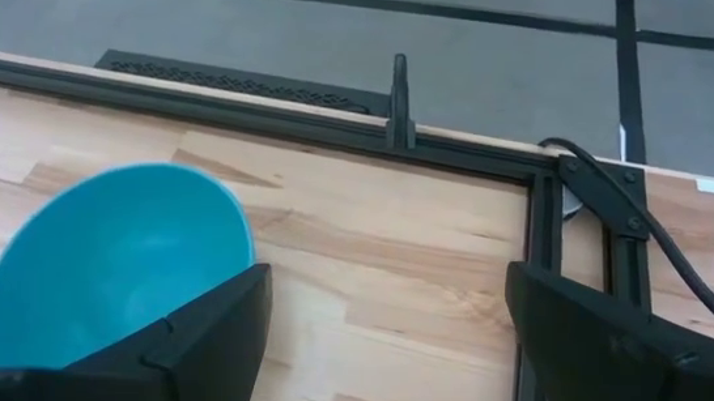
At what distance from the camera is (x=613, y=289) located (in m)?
0.28

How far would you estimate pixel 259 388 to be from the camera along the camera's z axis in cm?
27.0

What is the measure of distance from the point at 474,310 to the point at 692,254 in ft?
0.54

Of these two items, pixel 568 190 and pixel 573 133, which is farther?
pixel 573 133

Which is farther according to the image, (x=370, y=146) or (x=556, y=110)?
(x=556, y=110)

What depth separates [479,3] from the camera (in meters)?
1.80

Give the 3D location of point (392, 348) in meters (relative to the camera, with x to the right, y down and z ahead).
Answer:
(0.024, 0.098, 0.281)

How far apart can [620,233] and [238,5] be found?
1933 millimetres

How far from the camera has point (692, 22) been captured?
169.7 centimetres

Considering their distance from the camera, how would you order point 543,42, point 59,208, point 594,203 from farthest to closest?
1. point 543,42
2. point 594,203
3. point 59,208

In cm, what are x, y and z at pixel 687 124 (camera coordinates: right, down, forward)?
(110.8, -25.4, 143.6)

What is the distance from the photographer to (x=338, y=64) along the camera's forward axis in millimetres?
1644

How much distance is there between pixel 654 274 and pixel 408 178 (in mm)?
186

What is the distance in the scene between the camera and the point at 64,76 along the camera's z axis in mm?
399

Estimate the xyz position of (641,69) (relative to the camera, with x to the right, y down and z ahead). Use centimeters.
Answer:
(104.5, -48.1, 157.4)

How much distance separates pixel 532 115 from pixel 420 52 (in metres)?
0.49

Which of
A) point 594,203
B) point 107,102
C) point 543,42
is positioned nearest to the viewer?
point 594,203

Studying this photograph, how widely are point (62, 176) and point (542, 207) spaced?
0.39m

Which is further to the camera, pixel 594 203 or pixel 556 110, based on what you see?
pixel 556 110

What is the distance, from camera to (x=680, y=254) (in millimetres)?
297

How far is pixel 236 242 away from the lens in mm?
257

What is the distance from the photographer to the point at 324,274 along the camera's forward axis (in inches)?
12.14

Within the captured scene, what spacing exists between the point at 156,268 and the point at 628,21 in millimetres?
2030
